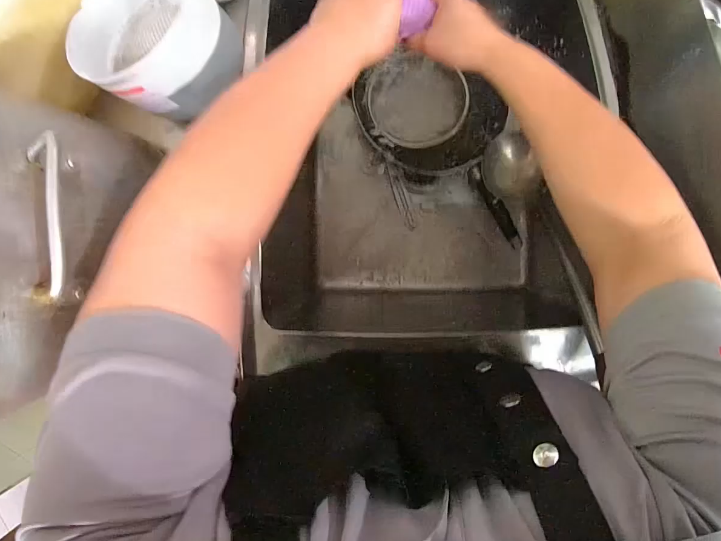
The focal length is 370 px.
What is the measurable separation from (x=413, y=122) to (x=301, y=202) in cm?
25.6

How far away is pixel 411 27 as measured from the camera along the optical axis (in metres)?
0.319

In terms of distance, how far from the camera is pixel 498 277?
691mm

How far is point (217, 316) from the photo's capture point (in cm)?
20.2

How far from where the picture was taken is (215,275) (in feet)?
0.670

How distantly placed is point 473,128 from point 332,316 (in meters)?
0.429

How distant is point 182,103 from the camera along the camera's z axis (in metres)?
0.334

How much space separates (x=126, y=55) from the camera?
11.51 inches

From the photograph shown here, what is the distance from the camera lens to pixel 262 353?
428mm

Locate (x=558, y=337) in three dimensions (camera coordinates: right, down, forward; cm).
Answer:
(24.5, 8.6, 41.0)

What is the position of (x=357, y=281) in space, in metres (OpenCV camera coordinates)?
(-0.006, 0.020, 0.699)

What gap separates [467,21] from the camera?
0.285 m

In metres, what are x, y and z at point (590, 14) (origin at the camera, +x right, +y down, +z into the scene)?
(0.322, -0.345, 0.347)

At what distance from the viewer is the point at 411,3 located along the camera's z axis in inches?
12.03
